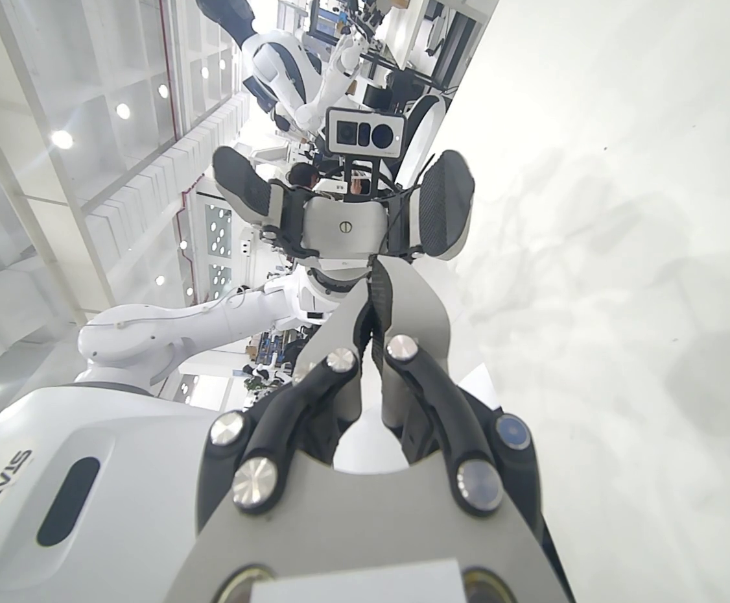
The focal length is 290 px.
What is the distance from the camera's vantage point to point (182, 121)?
425.9cm

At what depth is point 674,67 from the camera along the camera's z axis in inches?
5.57

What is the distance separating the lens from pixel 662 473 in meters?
0.145

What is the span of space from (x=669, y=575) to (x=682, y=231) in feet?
0.566

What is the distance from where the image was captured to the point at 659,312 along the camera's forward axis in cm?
14.9

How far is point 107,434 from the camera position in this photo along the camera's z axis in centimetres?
35.5

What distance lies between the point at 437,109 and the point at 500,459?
70.57 inches

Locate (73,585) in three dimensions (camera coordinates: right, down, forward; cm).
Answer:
(-25.3, 24.7, 29.6)

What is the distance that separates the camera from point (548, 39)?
238 millimetres

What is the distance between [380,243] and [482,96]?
295 millimetres

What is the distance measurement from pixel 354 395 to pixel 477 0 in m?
2.037

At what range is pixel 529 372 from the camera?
0.238 metres

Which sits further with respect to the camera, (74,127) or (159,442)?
(74,127)

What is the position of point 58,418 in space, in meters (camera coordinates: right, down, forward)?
(-0.326, 0.122, 0.355)

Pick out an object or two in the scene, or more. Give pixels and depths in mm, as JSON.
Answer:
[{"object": "bare tabletop", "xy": [606, 150], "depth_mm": 180}]

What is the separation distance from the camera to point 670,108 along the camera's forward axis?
0.473ft

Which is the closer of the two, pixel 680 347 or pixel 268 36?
pixel 680 347

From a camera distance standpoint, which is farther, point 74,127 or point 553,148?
point 74,127
